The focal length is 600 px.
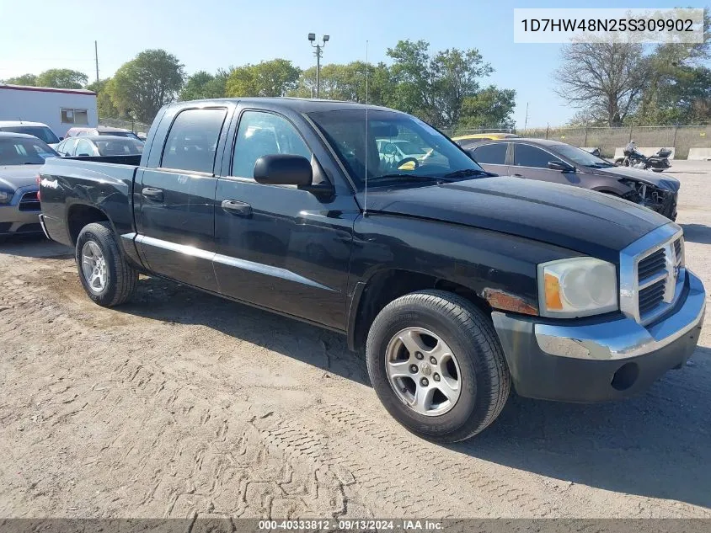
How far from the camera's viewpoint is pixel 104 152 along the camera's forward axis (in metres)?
12.0

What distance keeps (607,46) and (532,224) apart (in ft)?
161

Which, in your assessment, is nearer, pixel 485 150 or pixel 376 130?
pixel 376 130

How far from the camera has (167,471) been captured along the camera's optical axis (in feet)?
9.87

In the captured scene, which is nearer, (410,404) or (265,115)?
(410,404)

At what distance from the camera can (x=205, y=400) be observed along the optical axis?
12.4ft

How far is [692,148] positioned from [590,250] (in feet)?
123

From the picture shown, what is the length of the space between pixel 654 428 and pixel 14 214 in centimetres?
810

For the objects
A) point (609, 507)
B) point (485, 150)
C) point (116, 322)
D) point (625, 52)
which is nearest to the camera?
point (609, 507)

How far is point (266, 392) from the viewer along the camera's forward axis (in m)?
3.88

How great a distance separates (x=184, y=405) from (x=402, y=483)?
1519 millimetres

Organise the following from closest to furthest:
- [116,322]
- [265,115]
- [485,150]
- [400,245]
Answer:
[400,245], [265,115], [116,322], [485,150]

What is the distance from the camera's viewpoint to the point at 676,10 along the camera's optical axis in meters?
23.4

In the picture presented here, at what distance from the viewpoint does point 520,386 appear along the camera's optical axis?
118 inches

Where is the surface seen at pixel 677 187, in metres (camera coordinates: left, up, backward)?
(-5.27, 1.30, -9.77)

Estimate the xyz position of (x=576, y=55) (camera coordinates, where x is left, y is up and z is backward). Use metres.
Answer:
(-17.12, 16.37, -46.20)

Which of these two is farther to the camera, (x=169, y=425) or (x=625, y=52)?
(x=625, y=52)

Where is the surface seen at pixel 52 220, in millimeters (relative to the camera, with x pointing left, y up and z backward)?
(3100, 474, -6103)

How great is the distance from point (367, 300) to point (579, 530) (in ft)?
5.40

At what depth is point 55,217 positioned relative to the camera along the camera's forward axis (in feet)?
19.8

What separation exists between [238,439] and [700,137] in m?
40.1

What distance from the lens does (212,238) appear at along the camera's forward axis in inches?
172

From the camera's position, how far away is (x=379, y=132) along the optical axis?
430cm
